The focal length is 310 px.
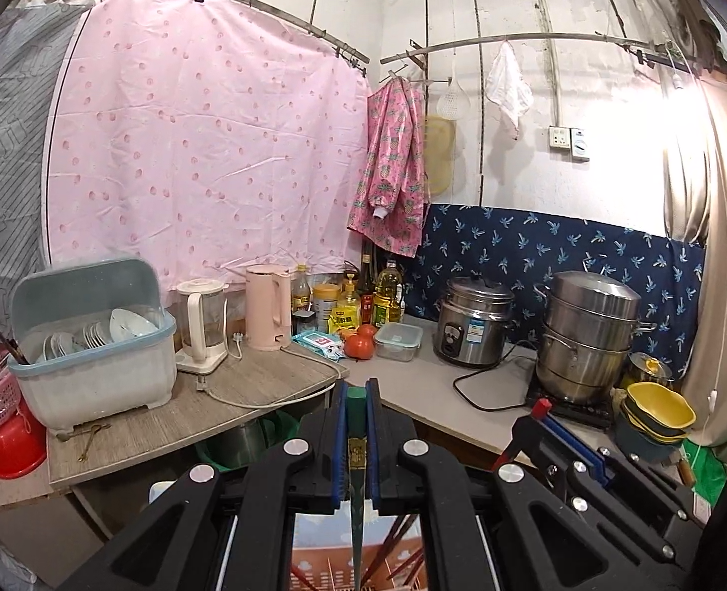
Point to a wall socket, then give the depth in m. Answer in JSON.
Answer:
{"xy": [559, 137], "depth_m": 0.901}

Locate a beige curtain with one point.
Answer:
(725,232)

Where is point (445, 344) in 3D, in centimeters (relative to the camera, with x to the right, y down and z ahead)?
(26.5, 15.4, 95.8)

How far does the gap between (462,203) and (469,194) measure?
0.050 m

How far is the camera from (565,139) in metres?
0.887

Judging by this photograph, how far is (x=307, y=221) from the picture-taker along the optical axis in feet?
3.715

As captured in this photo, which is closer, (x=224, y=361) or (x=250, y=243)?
(x=224, y=361)

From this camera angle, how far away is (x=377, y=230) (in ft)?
4.083

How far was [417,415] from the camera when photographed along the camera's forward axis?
2.286 ft

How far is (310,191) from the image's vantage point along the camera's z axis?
43.90 inches

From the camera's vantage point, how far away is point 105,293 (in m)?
0.546

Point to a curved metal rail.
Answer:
(275, 9)

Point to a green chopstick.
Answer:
(357, 483)

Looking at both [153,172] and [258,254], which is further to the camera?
[258,254]

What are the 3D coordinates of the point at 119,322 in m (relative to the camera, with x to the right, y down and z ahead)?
(-0.557, 0.056, 0.539)

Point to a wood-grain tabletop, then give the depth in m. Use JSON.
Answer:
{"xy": [256, 383], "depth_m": 0.717}

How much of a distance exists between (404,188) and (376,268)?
13.46 inches

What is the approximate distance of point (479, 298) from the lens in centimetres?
89.1

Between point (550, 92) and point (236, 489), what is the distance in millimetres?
1459

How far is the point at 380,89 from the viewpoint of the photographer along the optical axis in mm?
1164

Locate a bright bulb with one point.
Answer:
(679, 92)

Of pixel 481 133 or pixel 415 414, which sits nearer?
pixel 415 414

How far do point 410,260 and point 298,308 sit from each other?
0.561 m
